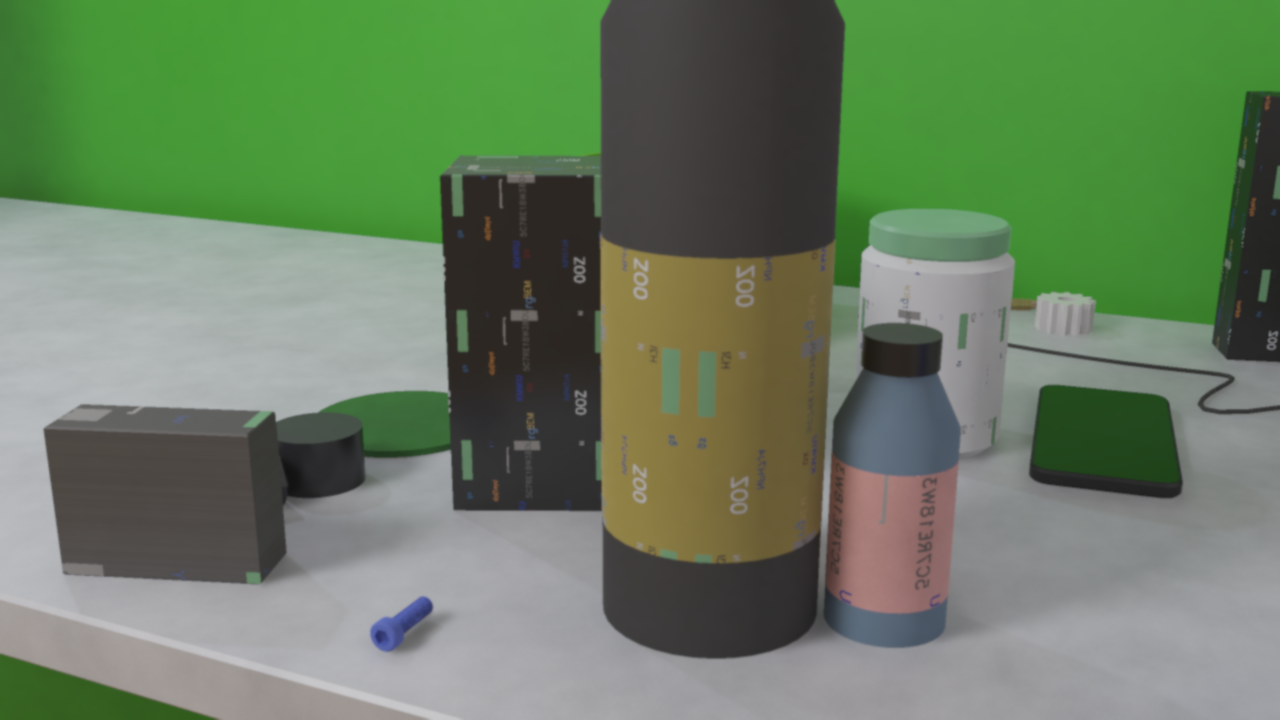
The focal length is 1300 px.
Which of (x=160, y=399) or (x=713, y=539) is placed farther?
(x=160, y=399)

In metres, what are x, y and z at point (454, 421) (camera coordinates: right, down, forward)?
(-0.087, 0.029, 0.614)

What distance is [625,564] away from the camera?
1.644 ft

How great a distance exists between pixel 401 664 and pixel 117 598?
0.450 ft

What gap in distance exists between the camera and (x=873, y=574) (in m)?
0.496

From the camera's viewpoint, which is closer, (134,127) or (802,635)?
(802,635)

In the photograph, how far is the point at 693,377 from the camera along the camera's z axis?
1.519ft

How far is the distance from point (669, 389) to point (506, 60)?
77.8 cm

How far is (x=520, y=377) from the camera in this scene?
607 mm

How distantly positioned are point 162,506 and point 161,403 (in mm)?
252

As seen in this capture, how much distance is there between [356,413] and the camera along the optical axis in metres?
0.751

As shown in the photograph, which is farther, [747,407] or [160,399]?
[160,399]

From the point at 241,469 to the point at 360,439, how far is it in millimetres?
120

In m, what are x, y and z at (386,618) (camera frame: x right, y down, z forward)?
(-0.097, 0.099, 0.498)

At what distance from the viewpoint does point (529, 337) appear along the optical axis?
0.602m

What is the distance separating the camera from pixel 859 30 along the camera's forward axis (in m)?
1.041

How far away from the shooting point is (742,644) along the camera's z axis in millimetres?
494
